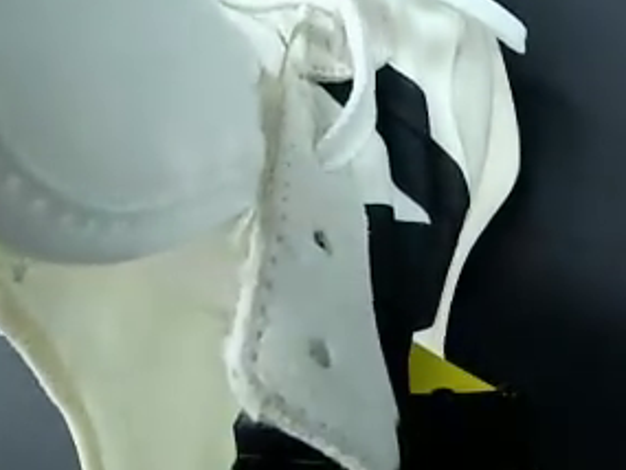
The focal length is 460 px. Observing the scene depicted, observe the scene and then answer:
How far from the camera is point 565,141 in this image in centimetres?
15.5

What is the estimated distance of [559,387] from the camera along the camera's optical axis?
14.0 centimetres

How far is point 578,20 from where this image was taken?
0.528ft

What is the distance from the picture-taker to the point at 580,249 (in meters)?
0.146

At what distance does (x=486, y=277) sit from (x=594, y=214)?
0.047 meters

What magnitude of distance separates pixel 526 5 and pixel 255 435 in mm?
199

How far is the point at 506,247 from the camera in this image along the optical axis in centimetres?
15.8

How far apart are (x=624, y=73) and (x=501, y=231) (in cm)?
8.7

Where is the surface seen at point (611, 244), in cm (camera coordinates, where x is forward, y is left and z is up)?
(14.1, -10.6, -0.6)

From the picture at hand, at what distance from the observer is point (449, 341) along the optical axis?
0.524 ft

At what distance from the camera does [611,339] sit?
13.5 centimetres

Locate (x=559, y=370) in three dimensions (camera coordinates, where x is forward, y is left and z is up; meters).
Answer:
(0.141, -0.084, -0.050)

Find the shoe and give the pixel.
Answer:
(381, 7)

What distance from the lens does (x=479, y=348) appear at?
0.155m

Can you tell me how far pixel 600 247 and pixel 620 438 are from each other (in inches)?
2.85
